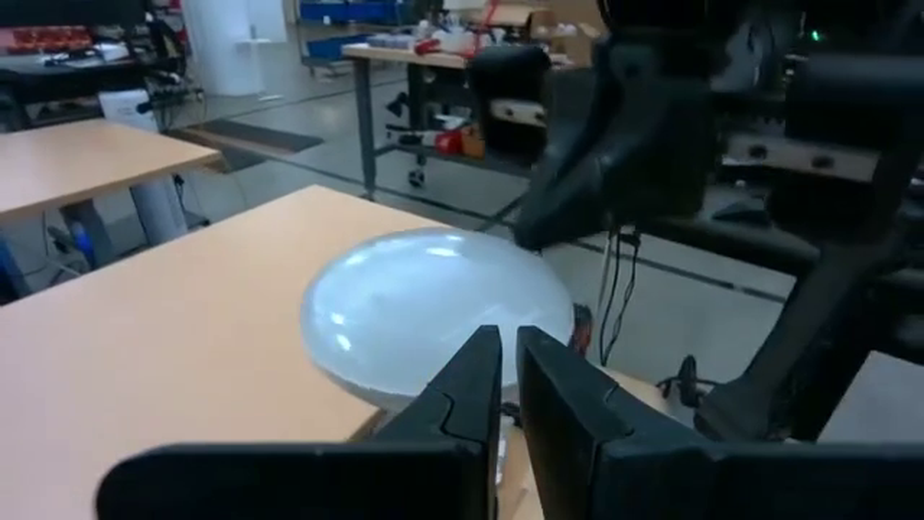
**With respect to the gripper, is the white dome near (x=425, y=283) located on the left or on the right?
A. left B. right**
A

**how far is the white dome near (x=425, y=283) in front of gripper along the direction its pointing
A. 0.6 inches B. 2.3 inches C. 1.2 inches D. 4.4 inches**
B

